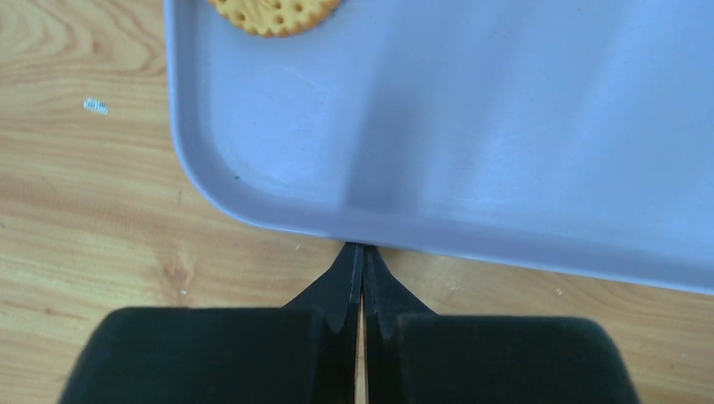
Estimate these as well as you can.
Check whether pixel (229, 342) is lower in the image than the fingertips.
Yes.
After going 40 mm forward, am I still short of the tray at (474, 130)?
No.
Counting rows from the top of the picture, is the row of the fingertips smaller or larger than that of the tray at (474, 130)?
The row number is larger for the fingertips.
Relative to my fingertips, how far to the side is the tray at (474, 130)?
Approximately 40 mm right.
